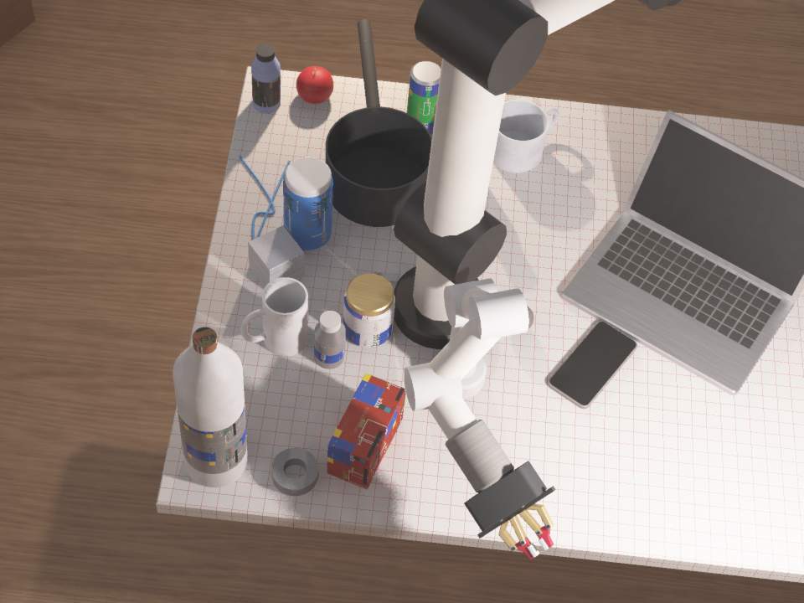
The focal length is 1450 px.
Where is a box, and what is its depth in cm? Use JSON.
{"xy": [365, 430], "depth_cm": 197.7}
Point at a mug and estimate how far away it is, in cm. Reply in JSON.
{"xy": [523, 135], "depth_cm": 240.6}
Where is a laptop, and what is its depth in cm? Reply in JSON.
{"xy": [700, 255], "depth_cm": 227.4}
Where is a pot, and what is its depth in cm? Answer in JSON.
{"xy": [375, 152], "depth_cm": 236.5}
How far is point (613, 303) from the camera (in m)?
2.211
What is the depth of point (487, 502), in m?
1.834
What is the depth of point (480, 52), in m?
1.666
